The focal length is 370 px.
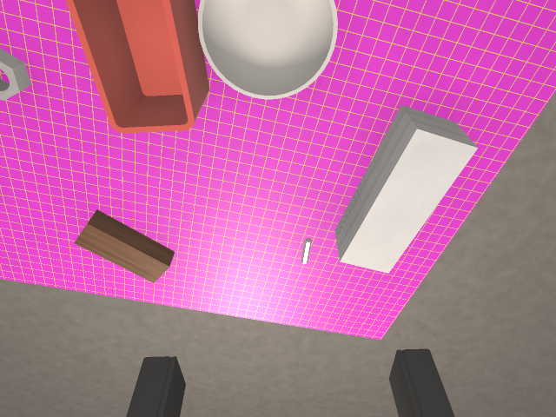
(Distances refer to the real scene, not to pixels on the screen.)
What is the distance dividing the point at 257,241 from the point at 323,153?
130 millimetres

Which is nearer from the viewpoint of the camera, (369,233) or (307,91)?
(307,91)

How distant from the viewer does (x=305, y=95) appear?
31.5cm

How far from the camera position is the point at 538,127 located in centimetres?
124.9

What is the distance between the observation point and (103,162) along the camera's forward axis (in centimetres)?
35.9

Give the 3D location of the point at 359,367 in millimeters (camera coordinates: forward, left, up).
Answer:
(2173, -475, -933)

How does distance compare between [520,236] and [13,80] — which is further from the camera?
[520,236]

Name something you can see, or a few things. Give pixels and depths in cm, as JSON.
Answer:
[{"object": "nut", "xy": [14, 75], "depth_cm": 29.2}, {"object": "bin", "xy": [144, 61], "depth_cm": 29.8}, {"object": "block", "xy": [401, 188], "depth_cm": 31.3}, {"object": "bowl", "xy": [268, 43], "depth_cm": 28.7}]

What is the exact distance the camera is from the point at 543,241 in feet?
5.110

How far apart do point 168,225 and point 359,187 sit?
0.207 meters

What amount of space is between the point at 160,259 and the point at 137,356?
2.027m

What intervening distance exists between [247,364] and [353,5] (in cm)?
218.8

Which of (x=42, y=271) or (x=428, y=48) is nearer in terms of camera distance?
(x=428, y=48)

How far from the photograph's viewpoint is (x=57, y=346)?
6.864ft

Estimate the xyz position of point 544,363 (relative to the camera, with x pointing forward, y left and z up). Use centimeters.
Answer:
(211.2, -151.4, -88.2)

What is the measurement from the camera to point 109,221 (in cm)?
39.3

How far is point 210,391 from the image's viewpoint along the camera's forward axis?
7.782 feet

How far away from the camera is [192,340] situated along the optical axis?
2.033 metres
